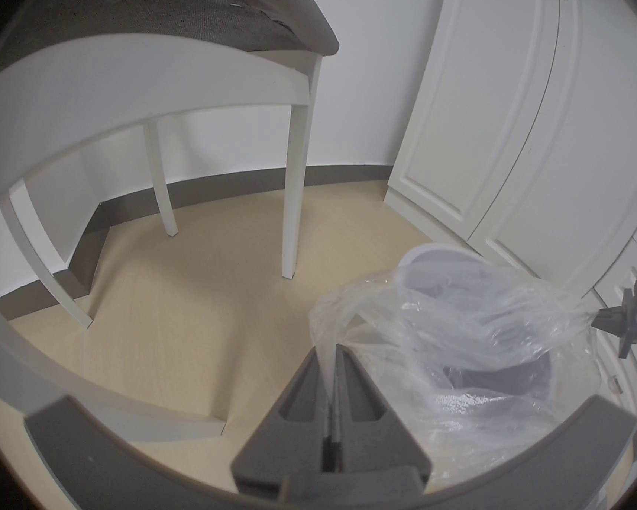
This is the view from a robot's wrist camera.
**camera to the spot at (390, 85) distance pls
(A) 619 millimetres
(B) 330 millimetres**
(A)

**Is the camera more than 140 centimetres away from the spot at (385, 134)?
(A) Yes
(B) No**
(B)

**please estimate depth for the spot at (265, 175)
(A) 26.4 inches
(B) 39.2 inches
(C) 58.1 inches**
(A)

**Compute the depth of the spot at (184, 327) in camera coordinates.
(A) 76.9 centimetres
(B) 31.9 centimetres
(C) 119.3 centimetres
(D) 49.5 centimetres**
(B)

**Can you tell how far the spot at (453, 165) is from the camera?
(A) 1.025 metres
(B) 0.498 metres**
(B)

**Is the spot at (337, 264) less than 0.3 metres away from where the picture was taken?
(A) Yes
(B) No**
(B)

